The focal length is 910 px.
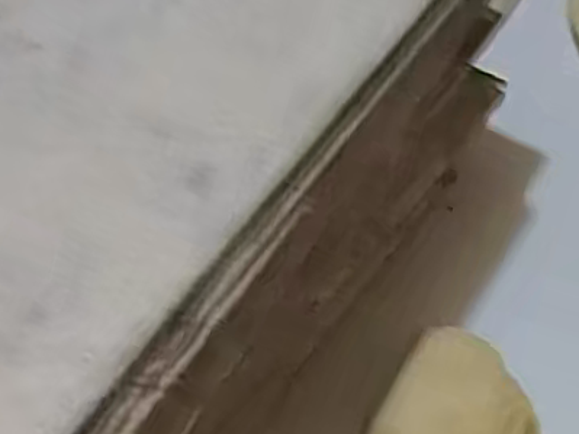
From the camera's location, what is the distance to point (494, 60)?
79.9cm

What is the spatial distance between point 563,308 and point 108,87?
497mm

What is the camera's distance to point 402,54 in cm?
45.9

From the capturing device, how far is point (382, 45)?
1.481ft

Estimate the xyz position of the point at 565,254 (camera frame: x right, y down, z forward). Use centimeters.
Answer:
(24.3, 3.3, 79.1)

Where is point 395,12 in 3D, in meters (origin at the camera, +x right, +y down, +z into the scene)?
(0.053, -0.102, 0.462)

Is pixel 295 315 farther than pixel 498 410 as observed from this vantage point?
No

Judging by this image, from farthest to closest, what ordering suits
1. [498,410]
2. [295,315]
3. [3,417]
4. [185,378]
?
[498,410] > [295,315] > [185,378] > [3,417]

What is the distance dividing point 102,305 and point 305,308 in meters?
0.16

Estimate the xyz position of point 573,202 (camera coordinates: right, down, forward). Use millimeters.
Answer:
(250, -13, 793)

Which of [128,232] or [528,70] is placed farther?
[528,70]

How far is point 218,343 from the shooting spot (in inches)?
15.60

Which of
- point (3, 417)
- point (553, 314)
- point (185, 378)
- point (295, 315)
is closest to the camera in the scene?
point (3, 417)

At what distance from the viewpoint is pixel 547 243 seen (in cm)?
79.3

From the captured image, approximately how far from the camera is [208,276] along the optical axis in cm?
38.4

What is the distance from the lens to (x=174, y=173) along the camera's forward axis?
40.4 cm

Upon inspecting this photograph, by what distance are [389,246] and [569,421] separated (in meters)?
0.30

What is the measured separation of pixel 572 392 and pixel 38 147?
21.14 inches

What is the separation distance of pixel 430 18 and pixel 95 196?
0.634 feet

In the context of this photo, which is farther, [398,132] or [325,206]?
[398,132]

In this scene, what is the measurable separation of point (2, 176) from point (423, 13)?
21.7 centimetres

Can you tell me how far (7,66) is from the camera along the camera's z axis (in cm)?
44.7

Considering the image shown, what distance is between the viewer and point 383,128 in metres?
0.47
